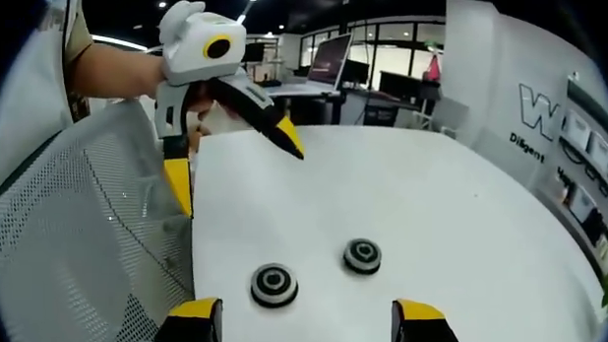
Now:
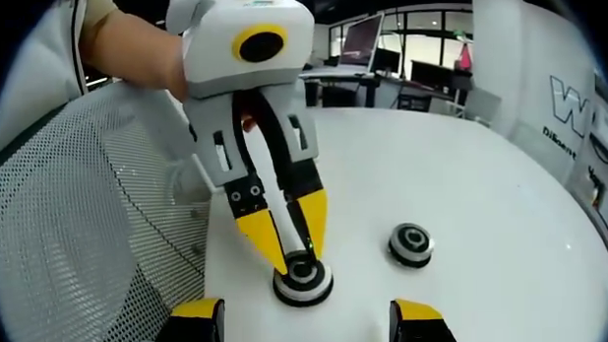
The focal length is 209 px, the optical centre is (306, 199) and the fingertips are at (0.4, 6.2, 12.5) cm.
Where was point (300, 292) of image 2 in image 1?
[272, 296]
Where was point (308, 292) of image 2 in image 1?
[279, 295]
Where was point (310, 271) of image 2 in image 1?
[279, 279]
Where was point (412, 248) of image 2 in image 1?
[363, 259]
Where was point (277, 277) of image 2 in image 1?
[254, 283]
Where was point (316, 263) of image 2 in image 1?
[283, 272]
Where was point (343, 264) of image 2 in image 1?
[306, 273]
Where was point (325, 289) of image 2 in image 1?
[292, 293]
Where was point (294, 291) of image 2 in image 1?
[268, 295]
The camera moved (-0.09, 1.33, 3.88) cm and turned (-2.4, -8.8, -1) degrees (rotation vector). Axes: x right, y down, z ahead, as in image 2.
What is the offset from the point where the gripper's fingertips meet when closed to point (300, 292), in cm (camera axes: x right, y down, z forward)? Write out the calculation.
Match in image 1: (272, 296)
Lens distortion: small
With the camera's turn undone = (272, 296) rotated by (2.4, 8.8, 1) degrees = (303, 284)
Disparity in y = 284 - 292 = -8 px, too small to triangulate
Estimated depth ≈ 13.1 cm
Right of the camera ≈ -0.4 cm
Down from the camera ≈ 6.3 cm
From the fingertips = (right, down, depth) - fingertips = (-0.4, 6.3, 13.1) - (0.4, 6.2, 12.5) = (-0.8, 0.1, 0.6) cm
If I closed now, would that point be between the fingertips? maybe
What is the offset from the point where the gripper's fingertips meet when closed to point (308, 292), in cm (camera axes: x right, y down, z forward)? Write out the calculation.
Match in image 1: (279, 295)
Lens distortion: small
With the camera's turn undone = (279, 295) rotated by (2.4, 8.8, 1) degrees = (310, 284)
Disparity in y = 284 - 292 = -8 px, too small to triangulate
Estimated depth ≈ 13.1 cm
Right of the camera ≈ 0.2 cm
Down from the camera ≈ 6.3 cm
From the fingertips = (right, down, depth) - fingertips = (0.2, 6.3, 13.1) - (0.4, 6.2, 12.5) = (-0.2, 0.1, 0.6) cm
If I closed now, would that point be between the fingertips? maybe
